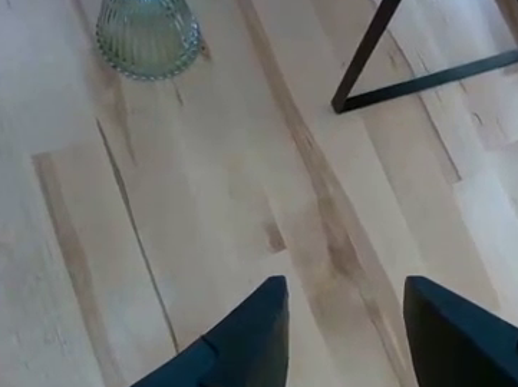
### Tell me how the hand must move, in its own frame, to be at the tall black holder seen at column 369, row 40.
Right 0.021 meters, up 0.059 meters and forward 0.184 meters

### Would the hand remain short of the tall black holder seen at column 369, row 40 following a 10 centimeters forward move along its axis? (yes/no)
Yes

